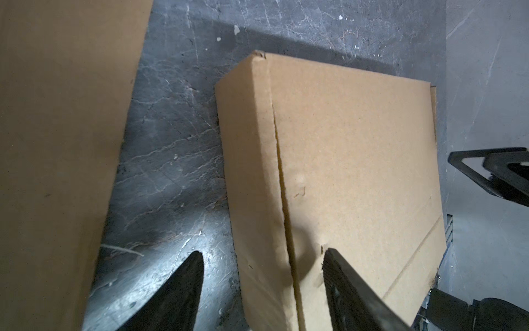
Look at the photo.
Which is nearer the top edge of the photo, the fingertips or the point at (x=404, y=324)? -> The fingertips are closer to the top edge than the point at (x=404, y=324).
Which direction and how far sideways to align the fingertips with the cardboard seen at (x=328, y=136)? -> I'd say 39 mm to the right.
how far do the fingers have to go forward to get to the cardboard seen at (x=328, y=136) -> 41 mm more.
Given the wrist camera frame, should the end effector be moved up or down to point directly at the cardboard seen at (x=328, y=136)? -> Should be up.
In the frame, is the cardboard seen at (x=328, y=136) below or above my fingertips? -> In the frame, the cardboard seen at (x=328, y=136) is above the fingertips.
